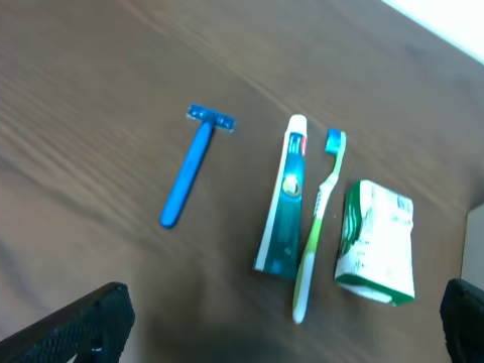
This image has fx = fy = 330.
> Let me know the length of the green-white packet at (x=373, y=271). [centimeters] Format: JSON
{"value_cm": 8.8}
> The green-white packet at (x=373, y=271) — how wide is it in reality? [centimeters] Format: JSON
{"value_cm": 5.2}
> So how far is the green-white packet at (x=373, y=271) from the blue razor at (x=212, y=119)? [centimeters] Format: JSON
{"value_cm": 18.0}
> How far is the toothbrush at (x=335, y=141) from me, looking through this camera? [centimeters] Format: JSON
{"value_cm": 31.5}
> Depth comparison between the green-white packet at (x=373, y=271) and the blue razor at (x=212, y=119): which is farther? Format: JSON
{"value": "blue razor"}
